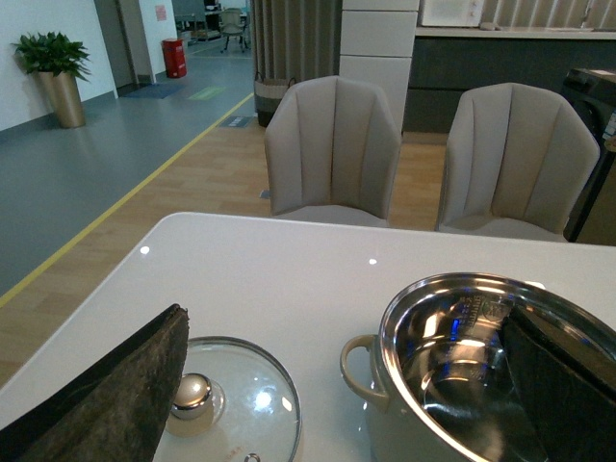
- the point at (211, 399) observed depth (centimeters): 41
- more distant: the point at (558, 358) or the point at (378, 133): point at (378, 133)
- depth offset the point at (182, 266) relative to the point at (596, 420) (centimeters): 64
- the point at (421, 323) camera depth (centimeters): 42
